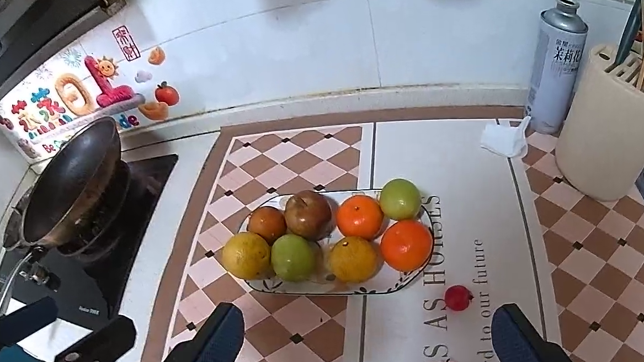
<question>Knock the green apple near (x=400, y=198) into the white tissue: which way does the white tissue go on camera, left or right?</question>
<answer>right</answer>
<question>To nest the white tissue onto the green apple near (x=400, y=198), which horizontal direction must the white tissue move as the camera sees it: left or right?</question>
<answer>left</answer>
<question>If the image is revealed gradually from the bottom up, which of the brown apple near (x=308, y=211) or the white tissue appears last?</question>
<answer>the white tissue</answer>
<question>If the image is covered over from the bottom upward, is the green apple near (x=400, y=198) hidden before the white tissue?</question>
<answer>yes</answer>
